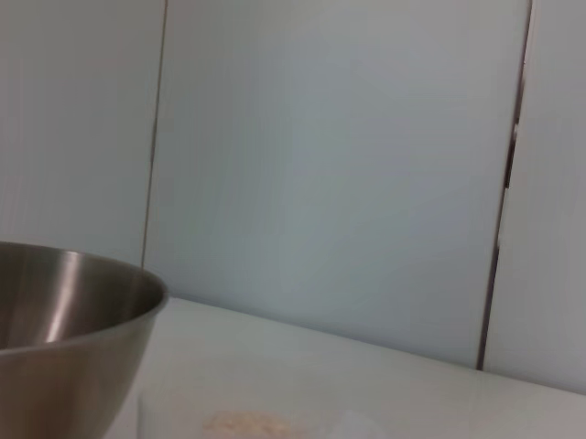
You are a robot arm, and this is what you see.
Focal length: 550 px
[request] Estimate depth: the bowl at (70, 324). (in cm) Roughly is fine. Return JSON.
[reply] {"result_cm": 33}
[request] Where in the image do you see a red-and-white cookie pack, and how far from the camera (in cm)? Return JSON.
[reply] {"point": null, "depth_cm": null}
